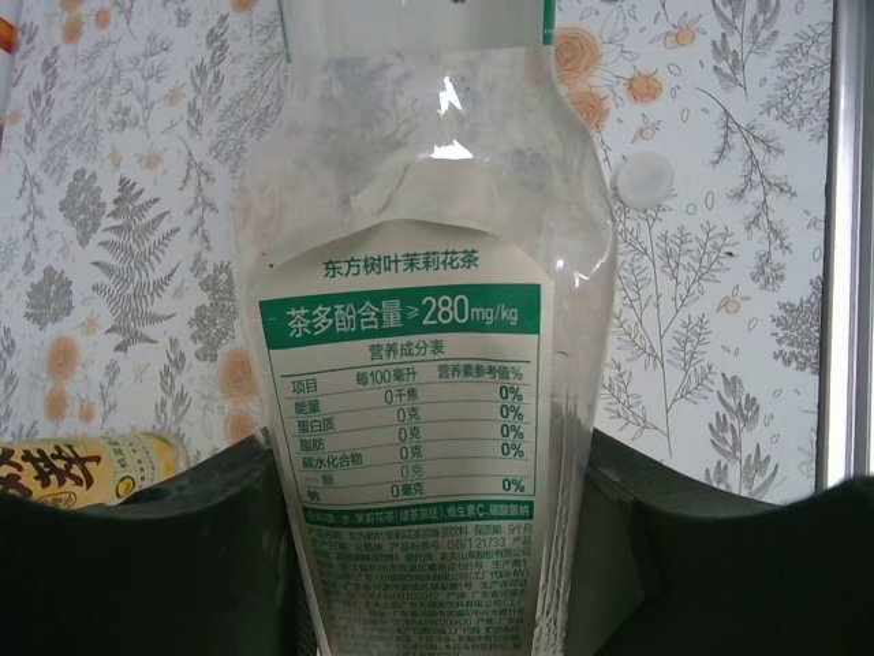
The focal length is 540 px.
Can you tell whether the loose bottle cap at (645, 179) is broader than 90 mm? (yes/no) no
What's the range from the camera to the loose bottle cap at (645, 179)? Roughly 328 mm.
